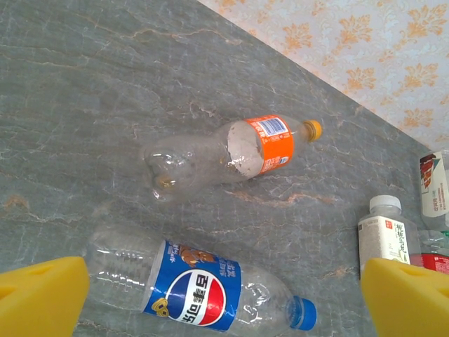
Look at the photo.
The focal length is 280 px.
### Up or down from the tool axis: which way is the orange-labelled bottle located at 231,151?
You'd move down.

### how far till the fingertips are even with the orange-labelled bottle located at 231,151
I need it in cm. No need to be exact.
21 centimetres.

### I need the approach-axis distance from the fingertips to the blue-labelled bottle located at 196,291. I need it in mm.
94 millimetres.

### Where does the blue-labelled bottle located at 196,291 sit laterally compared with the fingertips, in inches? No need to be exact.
1 inch to the left.

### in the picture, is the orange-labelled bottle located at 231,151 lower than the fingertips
No.

